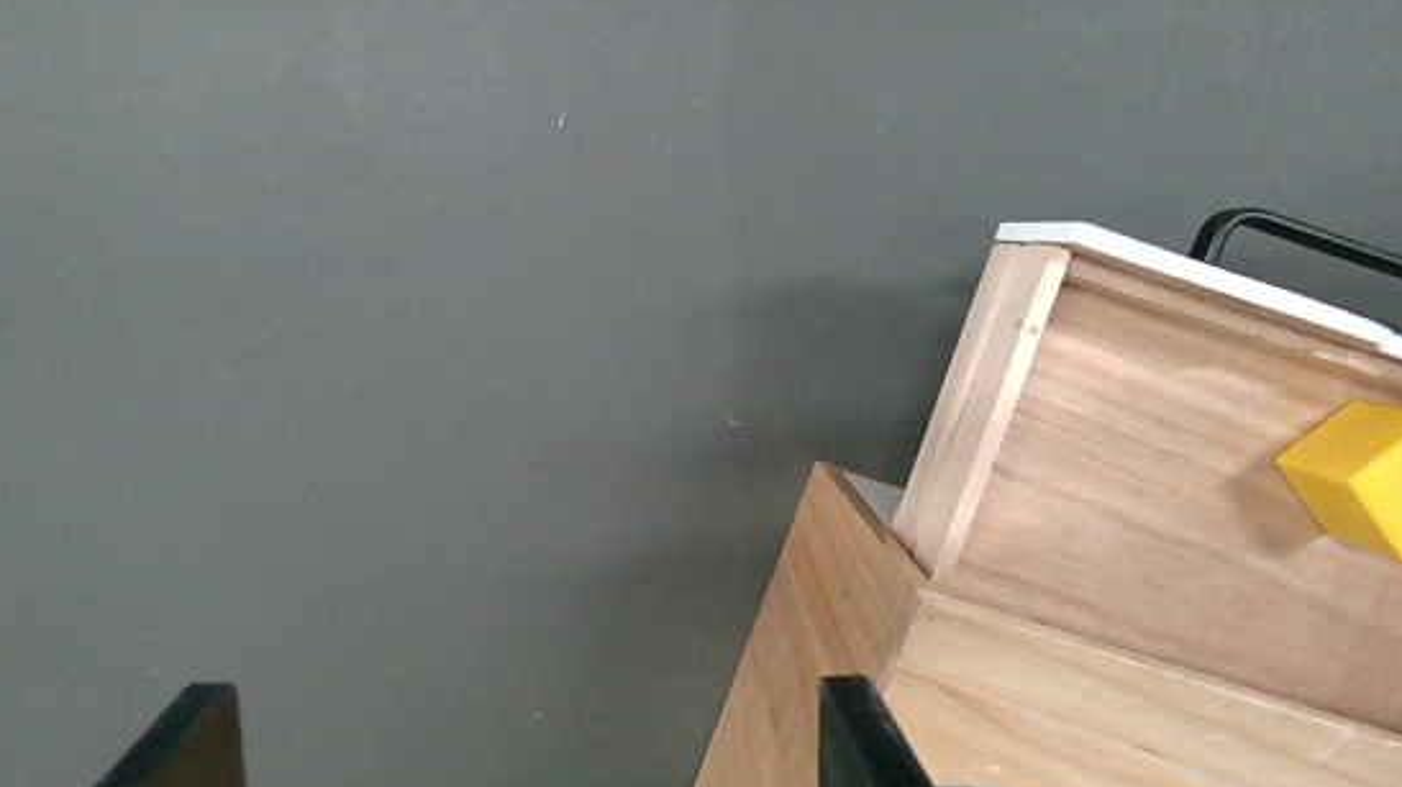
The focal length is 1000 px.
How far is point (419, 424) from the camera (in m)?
0.608
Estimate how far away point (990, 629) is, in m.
0.401
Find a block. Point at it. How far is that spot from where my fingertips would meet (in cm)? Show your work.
Where the fingertips would meet: pixel (535, 745), depth ≈ 16.4 cm
Block: pixel (1344, 467), depth ≈ 44.9 cm
Forward = object depth - fingertip depth = 44.9 - 16.4 = 28.5 cm
Right of the fingertips ≈ 35.1 cm
Down from the fingertips ≈ -1.8 cm
Distance = √(forward² + right² + down²) = √(28.5² + 35.1² + (-1.8)²) = 45.2 cm
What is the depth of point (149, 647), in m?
0.638
